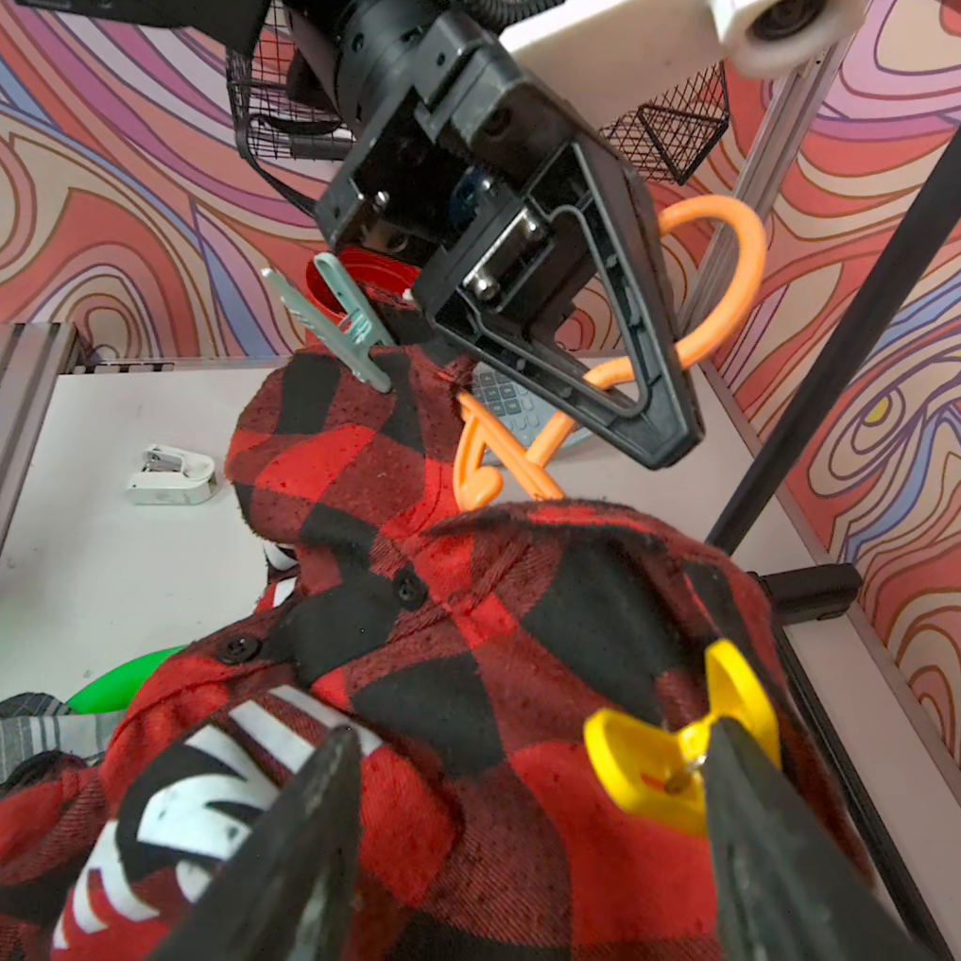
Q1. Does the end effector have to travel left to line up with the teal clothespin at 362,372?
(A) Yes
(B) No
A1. A

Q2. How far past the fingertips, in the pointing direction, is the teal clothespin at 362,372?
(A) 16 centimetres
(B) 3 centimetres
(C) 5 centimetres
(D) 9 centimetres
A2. A

